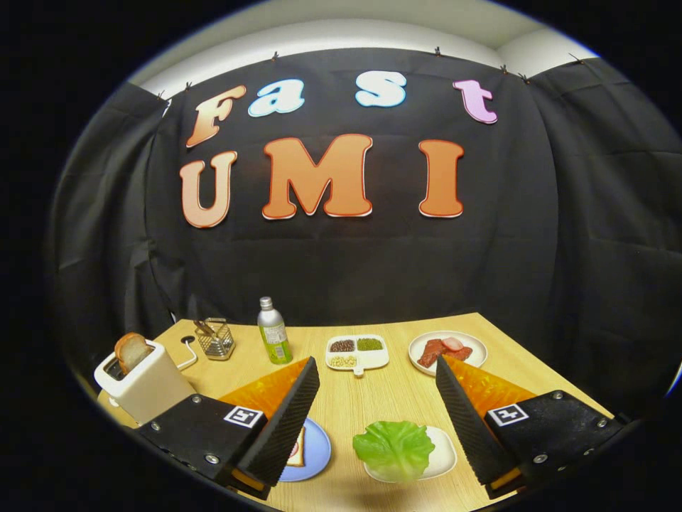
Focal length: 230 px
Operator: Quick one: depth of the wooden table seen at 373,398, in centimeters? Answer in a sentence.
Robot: In this image, the depth of the wooden table seen at 373,398 is roughly 37.4 centimeters.
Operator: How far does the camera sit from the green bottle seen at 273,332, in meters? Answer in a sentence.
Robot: The range from the camera to the green bottle seen at 273,332 is 0.499 meters.
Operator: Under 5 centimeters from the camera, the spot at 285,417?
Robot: no
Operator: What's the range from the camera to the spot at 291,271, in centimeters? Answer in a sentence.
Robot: The camera sees the spot at 291,271 at a depth of 78.6 centimeters.
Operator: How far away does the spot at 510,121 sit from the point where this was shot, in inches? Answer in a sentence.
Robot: The spot at 510,121 has a depth from the camera of 23.3 inches.
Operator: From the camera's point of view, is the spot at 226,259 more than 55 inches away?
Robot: no
